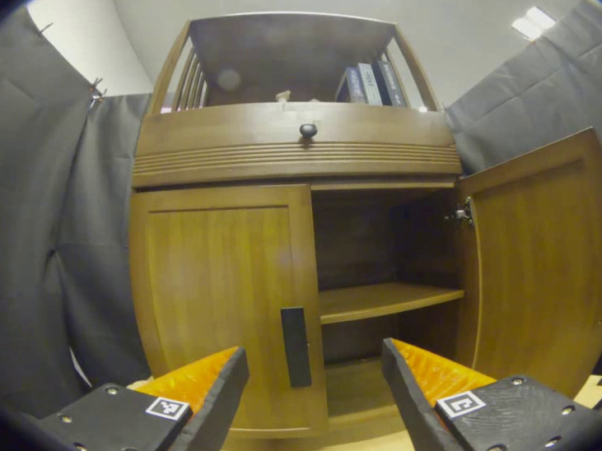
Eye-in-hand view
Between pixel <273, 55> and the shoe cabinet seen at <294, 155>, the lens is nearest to the shoe cabinet seen at <294, 155>.
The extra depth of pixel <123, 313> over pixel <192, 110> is forty centimetres.
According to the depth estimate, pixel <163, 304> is thirty-four centimetres from the camera.
